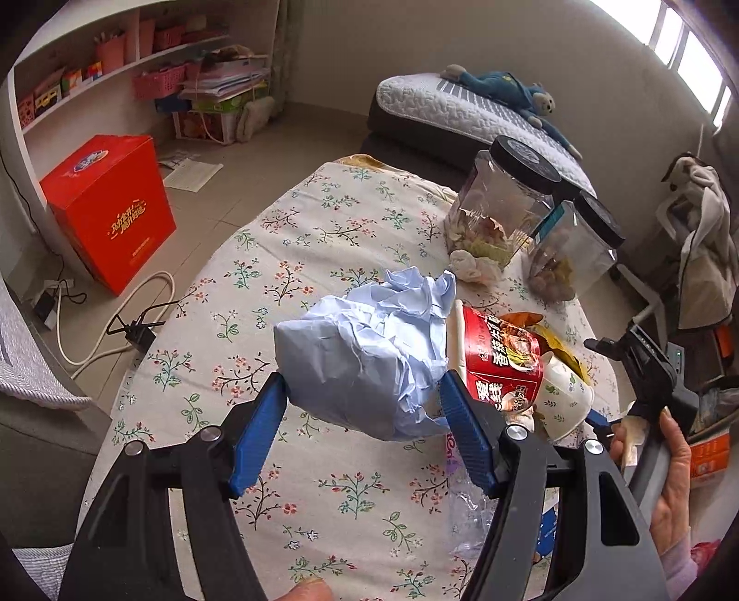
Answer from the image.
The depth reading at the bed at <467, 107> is 47 cm.
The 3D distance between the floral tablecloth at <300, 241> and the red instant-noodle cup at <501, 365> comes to 26 cm.
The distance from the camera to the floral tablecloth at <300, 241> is 33 cm.
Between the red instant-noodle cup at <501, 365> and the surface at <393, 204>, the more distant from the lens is the surface at <393, 204>.
